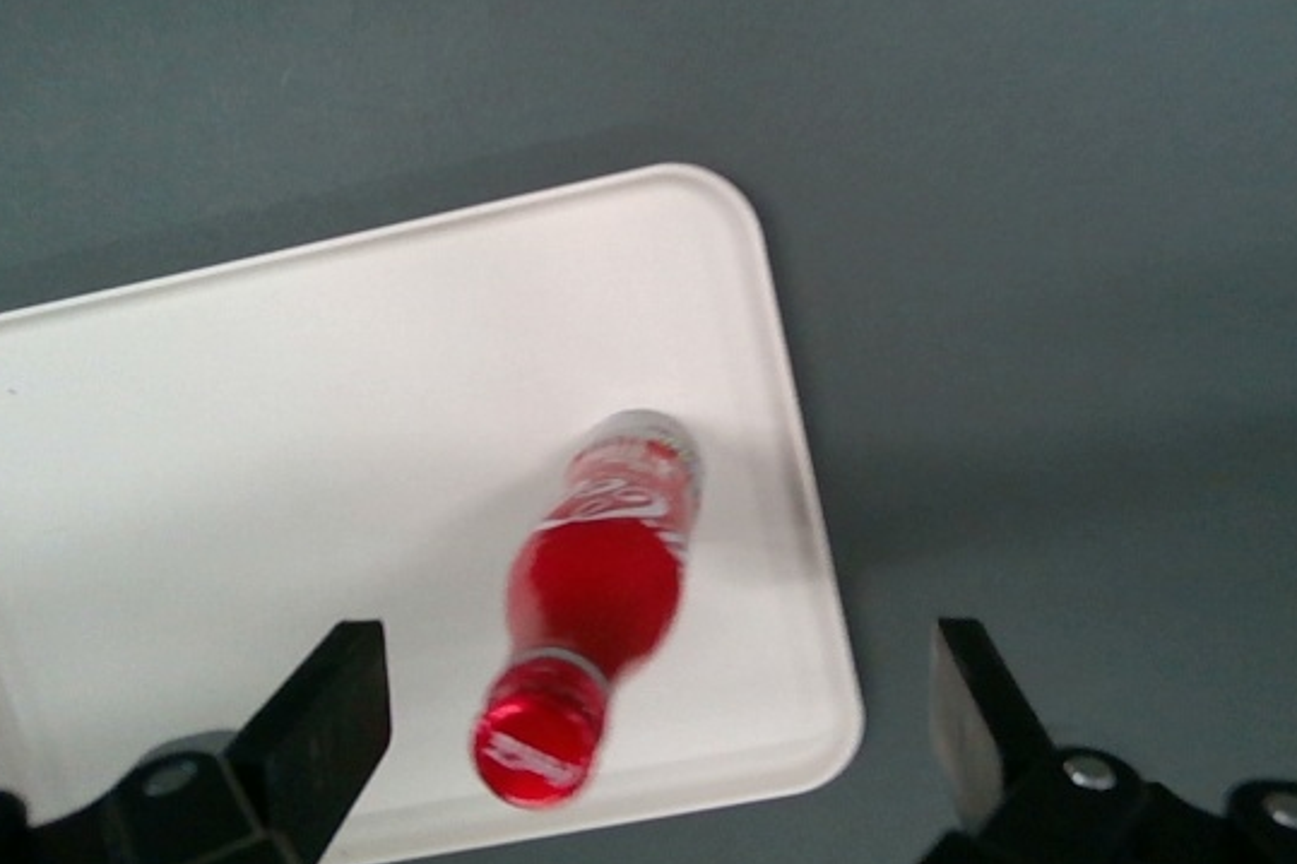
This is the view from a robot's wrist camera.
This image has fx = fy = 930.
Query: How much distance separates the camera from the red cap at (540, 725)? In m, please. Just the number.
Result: 0.200
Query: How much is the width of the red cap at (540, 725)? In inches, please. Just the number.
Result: 1.0
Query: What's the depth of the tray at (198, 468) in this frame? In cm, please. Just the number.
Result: 38.1
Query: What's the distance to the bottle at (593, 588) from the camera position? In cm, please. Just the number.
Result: 24.3
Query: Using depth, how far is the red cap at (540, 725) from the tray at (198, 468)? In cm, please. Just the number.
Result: 25.2
